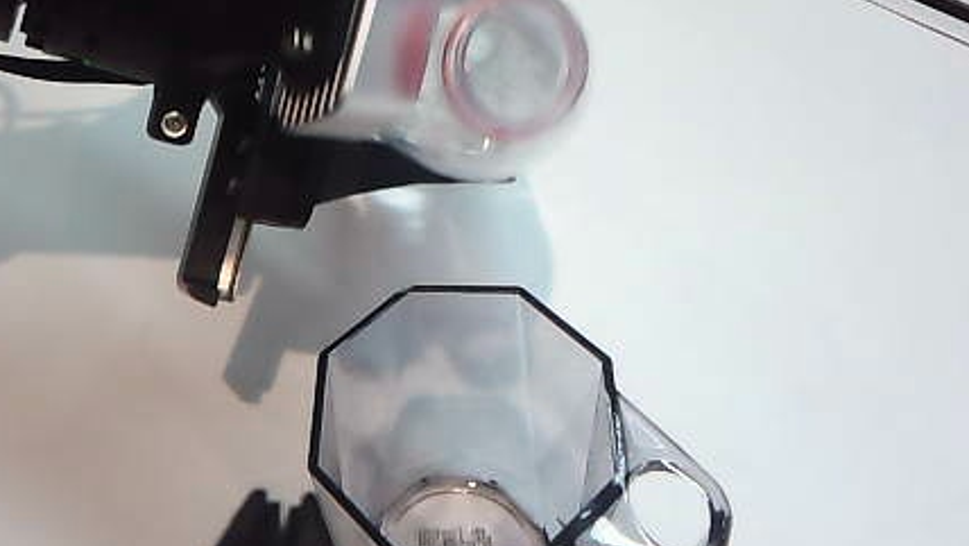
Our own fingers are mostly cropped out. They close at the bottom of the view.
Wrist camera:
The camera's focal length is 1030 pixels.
> Tell me which way, left or right, the TCP should go for the mug at (474, 483).
Right.
